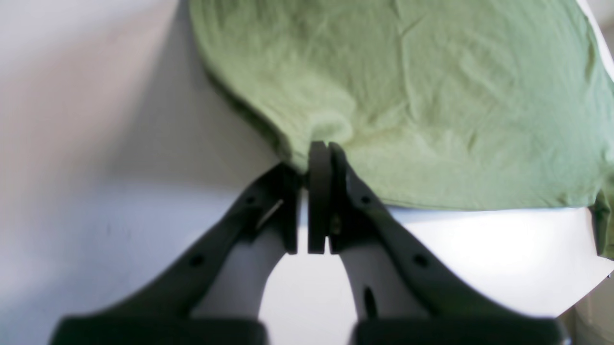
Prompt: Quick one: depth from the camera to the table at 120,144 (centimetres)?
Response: 14.5cm

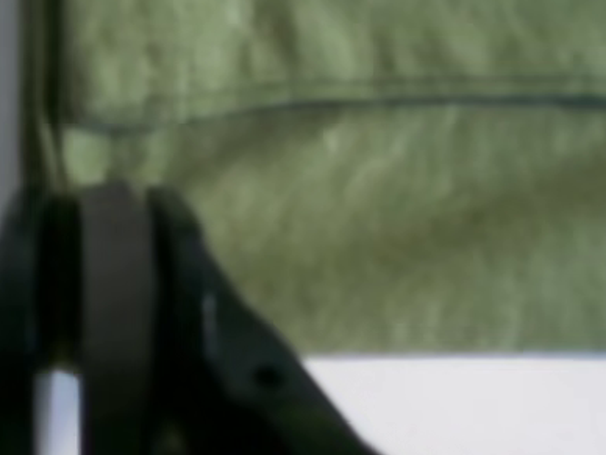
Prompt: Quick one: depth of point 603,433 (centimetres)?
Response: 14.6cm

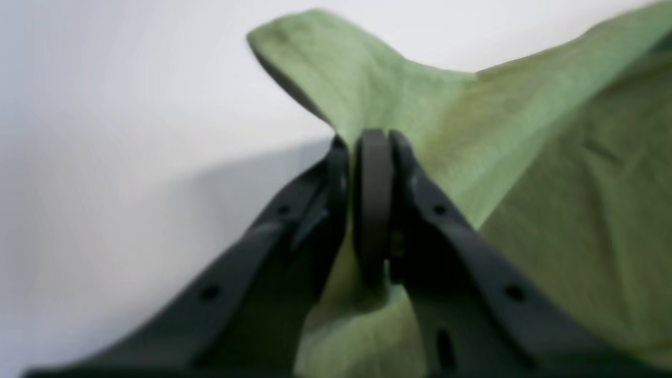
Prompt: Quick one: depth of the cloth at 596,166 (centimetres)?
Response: 17.8cm

